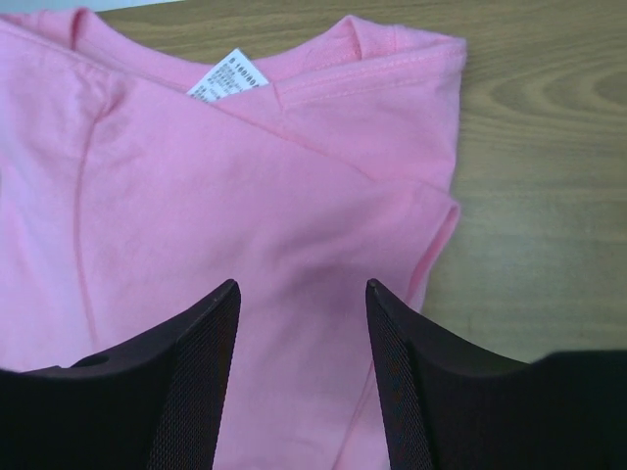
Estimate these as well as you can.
**Question:** How far away from the viewer does the white label at 230,73 sit?
**Answer:** Around 19.1 cm.

**Question:** How far does the camera sit from the spot at 117,23?
**Answer:** Around 20.6 cm.

**Question:** Say the depth of the spot at 45,89.
**Answer:** Around 21.1 cm.

**Question:** What depth does the camera see the spot at 371,201 at?
**Answer:** Around 18.1 cm.

**Question:** How far is the spot at 495,312 from me, looking through this camera?
**Answer:** Around 17.3 cm.

